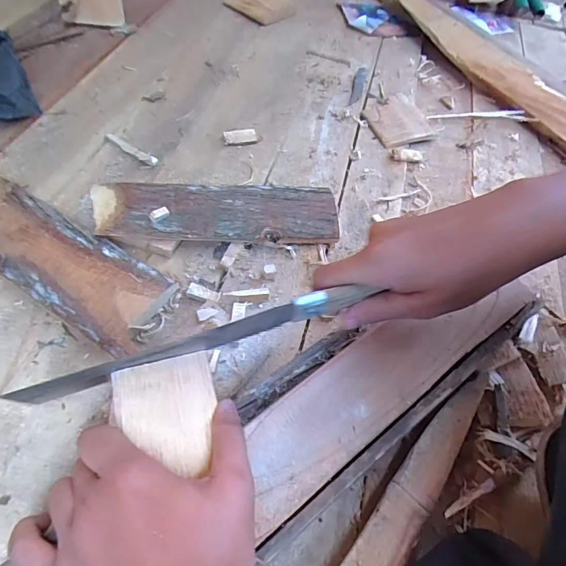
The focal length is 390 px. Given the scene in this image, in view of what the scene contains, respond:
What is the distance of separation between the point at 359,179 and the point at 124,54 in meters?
0.43

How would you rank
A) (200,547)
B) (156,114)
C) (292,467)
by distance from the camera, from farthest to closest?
(156,114) > (292,467) > (200,547)

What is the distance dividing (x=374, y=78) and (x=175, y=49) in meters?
0.34

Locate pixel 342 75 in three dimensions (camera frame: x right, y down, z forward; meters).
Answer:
(0.093, -0.328, 0.620)

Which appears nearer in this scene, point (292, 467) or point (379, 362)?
point (292, 467)

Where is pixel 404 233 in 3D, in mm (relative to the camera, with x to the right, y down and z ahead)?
(73, -30, 237)

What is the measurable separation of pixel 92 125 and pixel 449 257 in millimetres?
485

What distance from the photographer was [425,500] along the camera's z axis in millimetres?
271

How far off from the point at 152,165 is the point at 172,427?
13.63 inches

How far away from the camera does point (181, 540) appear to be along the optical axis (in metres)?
0.19

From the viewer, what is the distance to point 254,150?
50.4cm

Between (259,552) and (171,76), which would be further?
(171,76)

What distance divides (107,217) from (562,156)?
592 millimetres

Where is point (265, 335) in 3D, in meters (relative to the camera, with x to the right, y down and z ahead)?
(-0.016, 0.047, 0.350)

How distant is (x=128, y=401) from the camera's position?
0.798 feet

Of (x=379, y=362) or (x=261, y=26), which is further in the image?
(x=261, y=26)

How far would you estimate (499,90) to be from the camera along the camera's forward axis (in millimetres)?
578

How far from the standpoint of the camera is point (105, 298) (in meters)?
0.34

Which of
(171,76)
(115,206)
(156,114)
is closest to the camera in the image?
(115,206)

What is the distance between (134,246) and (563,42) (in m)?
0.88

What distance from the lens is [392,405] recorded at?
0.907 ft

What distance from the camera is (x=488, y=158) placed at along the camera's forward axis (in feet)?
1.72

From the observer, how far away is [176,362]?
259mm
